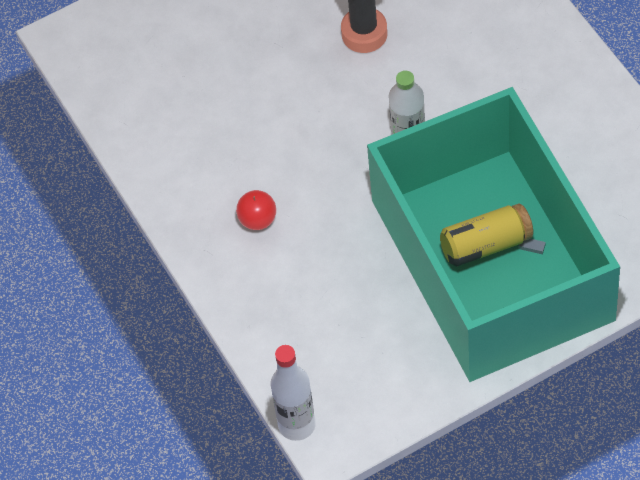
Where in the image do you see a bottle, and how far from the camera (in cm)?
(406, 103), 379.4 cm

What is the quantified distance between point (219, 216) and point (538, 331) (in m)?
0.594

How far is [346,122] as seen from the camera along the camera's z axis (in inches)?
155.00

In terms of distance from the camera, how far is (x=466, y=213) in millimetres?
3821

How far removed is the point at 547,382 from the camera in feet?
14.327

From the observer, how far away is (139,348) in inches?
175.85

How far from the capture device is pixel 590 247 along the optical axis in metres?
3.628

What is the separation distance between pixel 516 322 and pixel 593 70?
0.603 meters

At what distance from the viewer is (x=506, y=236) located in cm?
372.0

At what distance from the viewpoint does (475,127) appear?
148.63 inches

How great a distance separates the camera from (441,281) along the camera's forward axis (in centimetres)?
356.3

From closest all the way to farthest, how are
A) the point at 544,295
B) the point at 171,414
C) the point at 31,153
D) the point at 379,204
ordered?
the point at 544,295, the point at 379,204, the point at 171,414, the point at 31,153

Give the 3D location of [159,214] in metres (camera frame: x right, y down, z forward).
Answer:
(-0.270, -0.043, 3.865)

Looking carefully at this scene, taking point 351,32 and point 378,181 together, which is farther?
point 351,32

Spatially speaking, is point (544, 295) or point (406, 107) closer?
point (544, 295)

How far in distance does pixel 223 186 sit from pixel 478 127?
17.59 inches

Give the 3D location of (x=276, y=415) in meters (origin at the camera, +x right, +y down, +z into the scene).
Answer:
(-0.068, 0.274, 3.592)

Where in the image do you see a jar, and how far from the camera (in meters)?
[486,234], 3.710 meters

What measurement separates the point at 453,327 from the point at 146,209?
0.596m
